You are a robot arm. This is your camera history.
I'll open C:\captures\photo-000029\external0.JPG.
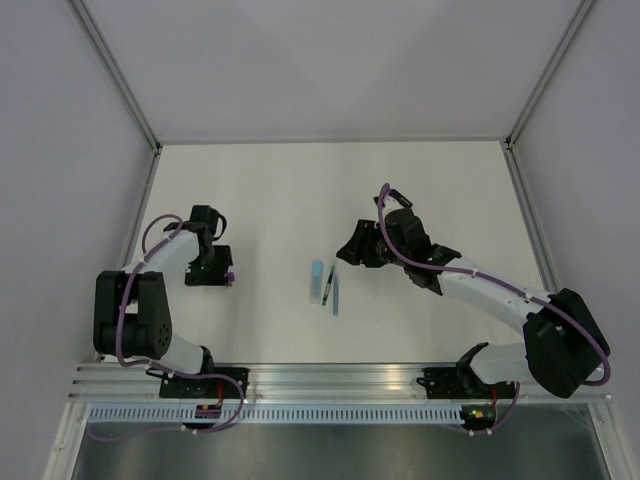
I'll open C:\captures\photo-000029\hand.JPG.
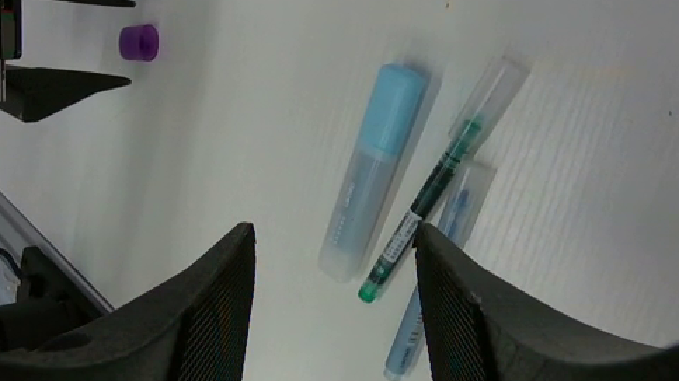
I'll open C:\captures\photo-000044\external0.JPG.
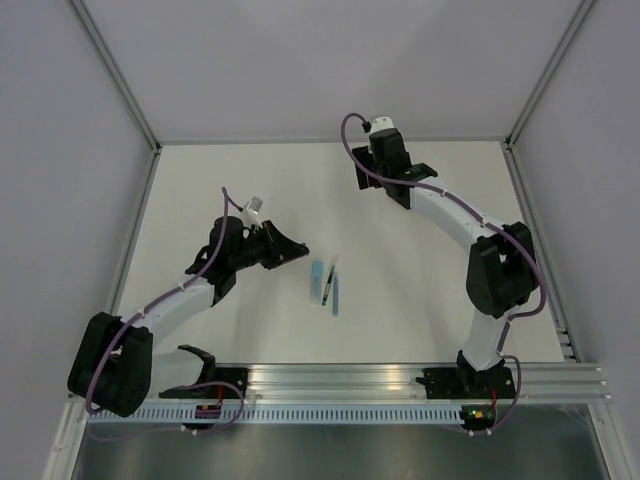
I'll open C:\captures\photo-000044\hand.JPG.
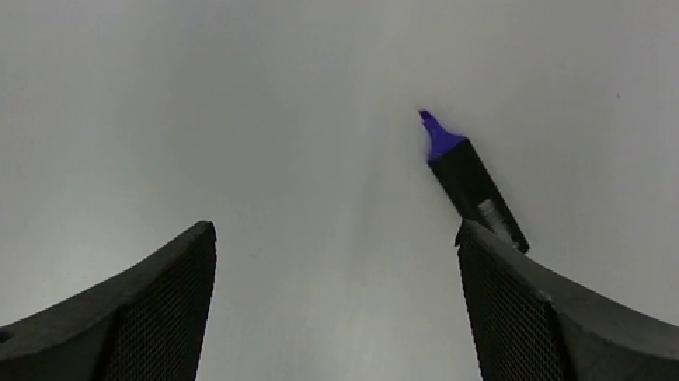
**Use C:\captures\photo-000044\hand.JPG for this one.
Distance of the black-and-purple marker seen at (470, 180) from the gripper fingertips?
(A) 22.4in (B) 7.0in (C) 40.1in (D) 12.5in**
(B)

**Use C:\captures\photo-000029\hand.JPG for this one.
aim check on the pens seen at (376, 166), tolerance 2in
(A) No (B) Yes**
(A)

